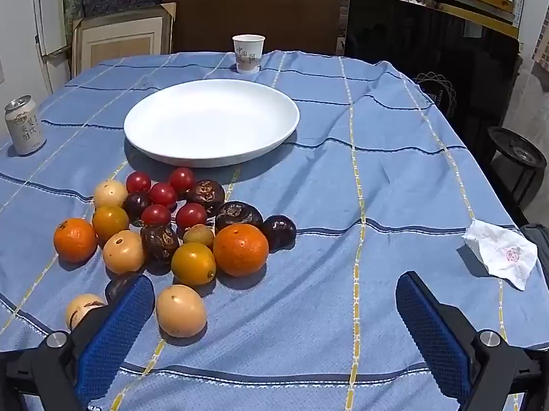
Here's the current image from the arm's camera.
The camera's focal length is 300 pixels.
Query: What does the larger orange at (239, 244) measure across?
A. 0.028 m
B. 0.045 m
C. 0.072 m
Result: B.
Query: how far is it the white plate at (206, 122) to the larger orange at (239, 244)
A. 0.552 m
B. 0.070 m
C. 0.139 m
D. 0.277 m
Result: D.
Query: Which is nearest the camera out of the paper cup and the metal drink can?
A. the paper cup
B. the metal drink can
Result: B.
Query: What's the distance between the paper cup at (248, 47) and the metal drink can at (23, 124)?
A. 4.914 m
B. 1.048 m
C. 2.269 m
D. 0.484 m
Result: D.
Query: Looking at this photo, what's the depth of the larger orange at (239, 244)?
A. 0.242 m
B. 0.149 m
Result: A.
